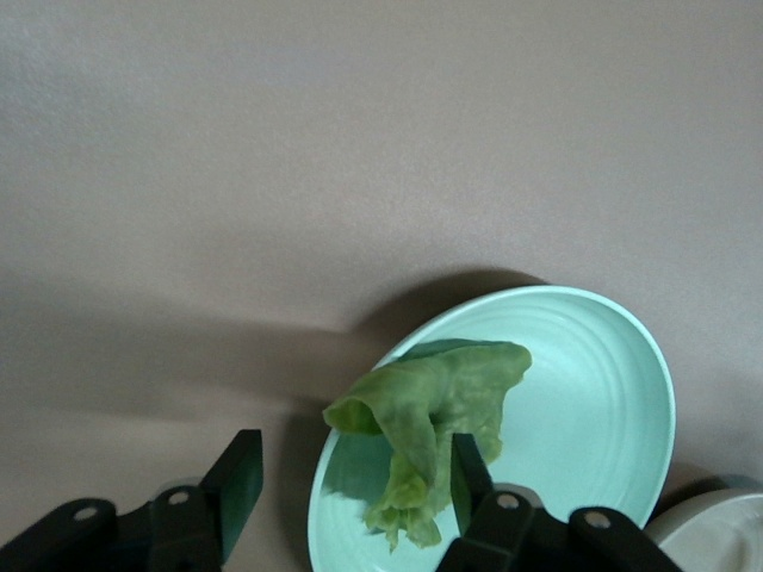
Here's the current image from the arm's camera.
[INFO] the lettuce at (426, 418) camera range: 16.3 cm.
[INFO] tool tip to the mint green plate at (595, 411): 14.8 cm.
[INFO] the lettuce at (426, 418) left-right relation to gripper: Right.
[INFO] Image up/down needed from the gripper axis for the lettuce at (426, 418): Up.
